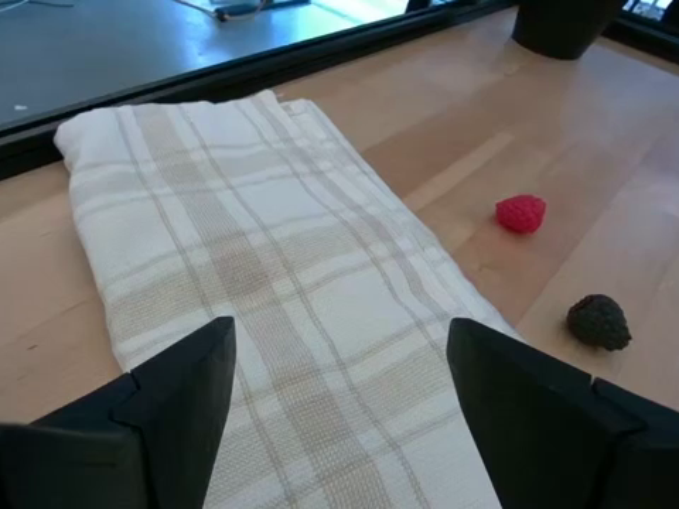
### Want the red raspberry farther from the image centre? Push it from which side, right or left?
Left

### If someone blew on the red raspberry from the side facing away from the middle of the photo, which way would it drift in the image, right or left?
Left

